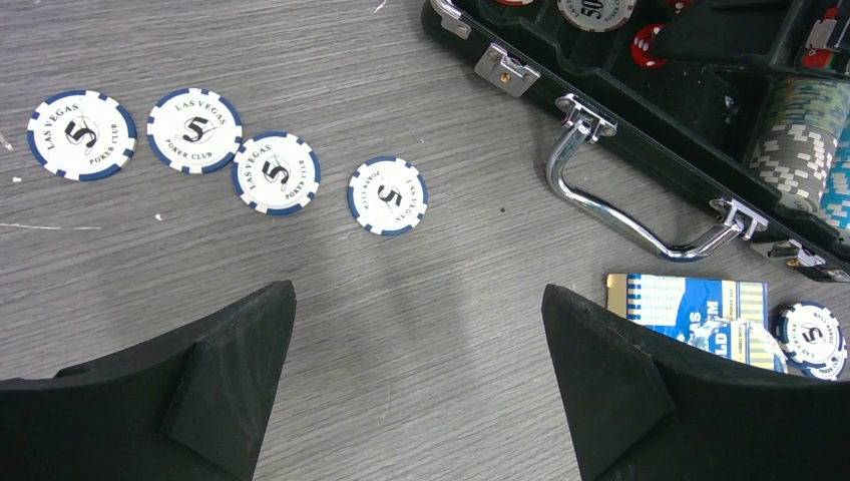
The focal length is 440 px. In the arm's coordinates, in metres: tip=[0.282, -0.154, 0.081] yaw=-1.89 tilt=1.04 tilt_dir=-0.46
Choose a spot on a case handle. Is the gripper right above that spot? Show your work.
Case handle: pixel (585, 125)
Where the gripper would land: (385, 299)
Gap right in the image ≈ 0.093 m
Gap up in the image ≈ 0.085 m
Image right, in the arm's axes = (cos(yaw), sin(yaw)) = (cos(-1.89), sin(-1.89)) = (-0.314, -0.949)
Image up, in the arm's axes = (-sin(yaw), cos(yaw)) = (0.949, -0.314)
Move = gap right · image right + gap up · image up = 0.093 · (-0.314, -0.949) + 0.085 · (0.949, -0.314) = (0.051, -0.115) m
Goal = tip + move = (0.282, -0.154) + (0.051, -0.115) = (0.333, -0.269) m
Distance to move = √(0.051² + (-0.115)²) = 0.126 m
Lined up (within 0.02 m)? 0.126 ≥ 0.02, so no
